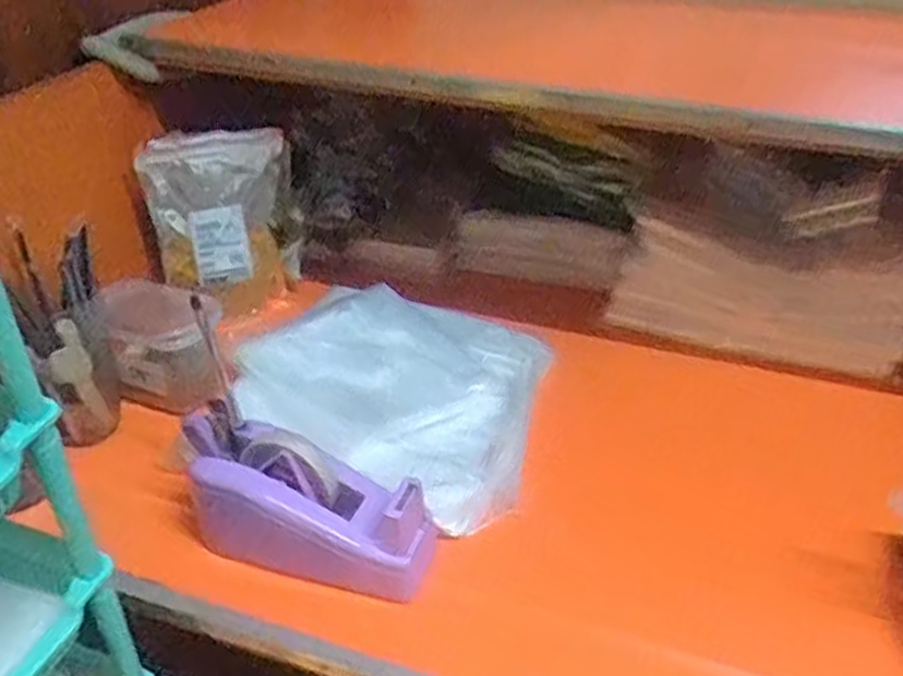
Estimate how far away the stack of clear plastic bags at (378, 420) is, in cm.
85.6
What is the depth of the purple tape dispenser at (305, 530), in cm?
67.9
